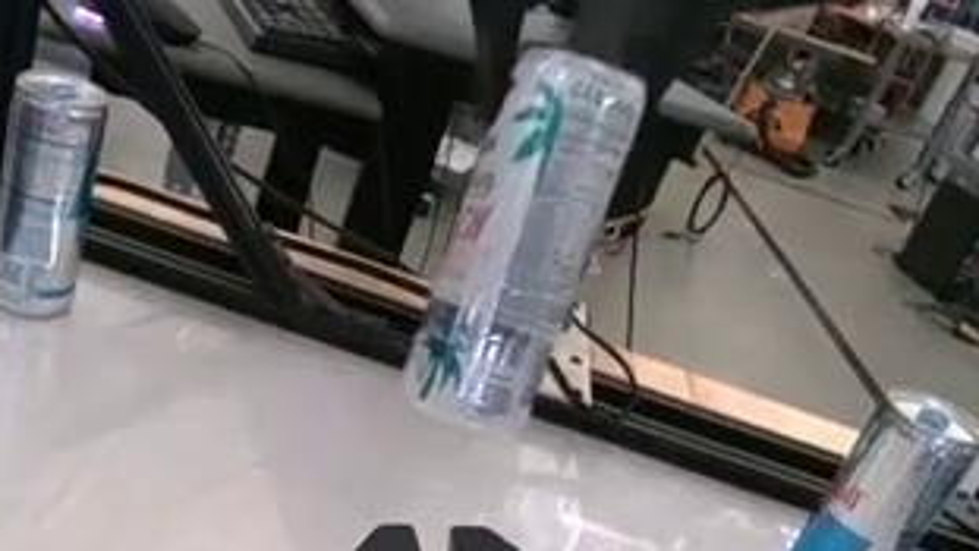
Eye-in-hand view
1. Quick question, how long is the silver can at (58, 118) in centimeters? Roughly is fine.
Roughly 14 cm
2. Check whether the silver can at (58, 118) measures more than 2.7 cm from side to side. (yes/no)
Yes
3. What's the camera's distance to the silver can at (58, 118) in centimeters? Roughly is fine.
Roughly 57 cm
